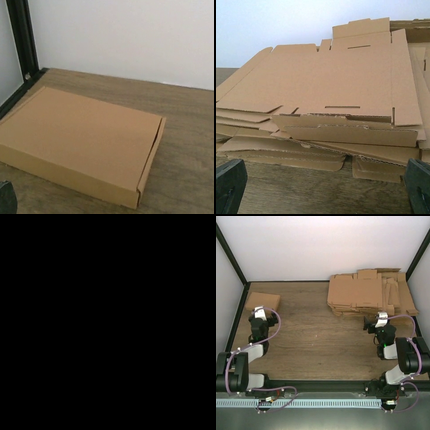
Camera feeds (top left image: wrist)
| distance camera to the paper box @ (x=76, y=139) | 28.6 cm |
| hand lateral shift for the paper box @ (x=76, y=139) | left by 5.4 cm |
